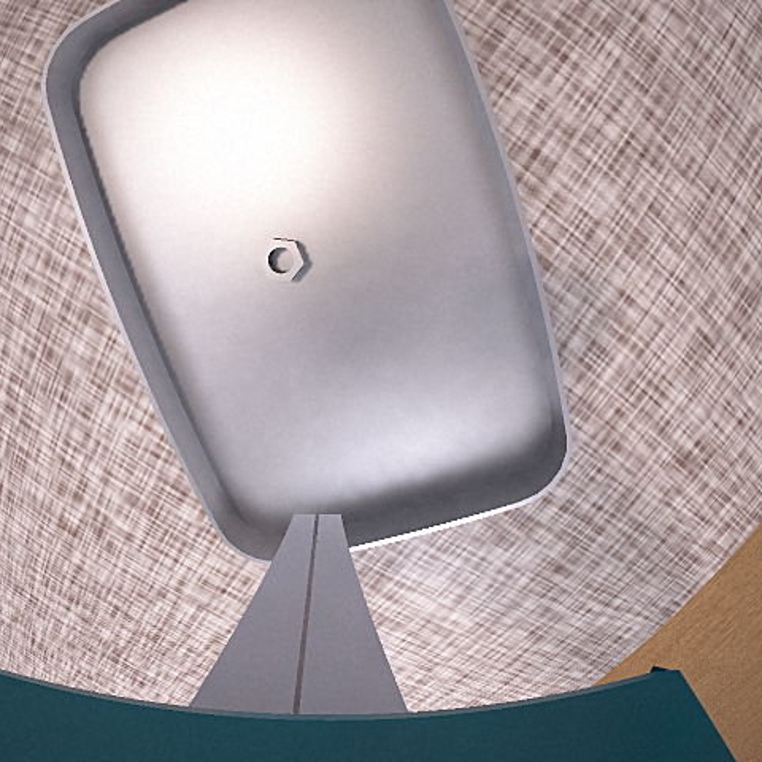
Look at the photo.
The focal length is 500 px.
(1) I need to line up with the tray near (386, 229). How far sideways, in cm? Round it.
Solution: 2 cm right
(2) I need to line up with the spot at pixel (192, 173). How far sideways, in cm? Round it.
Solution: 4 cm left
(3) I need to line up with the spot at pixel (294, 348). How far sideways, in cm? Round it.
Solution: 1 cm left
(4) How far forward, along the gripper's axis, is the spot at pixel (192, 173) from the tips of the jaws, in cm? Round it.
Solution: approx. 5 cm
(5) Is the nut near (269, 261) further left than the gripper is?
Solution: yes
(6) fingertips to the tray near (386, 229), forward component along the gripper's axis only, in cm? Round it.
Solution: approx. 5 cm
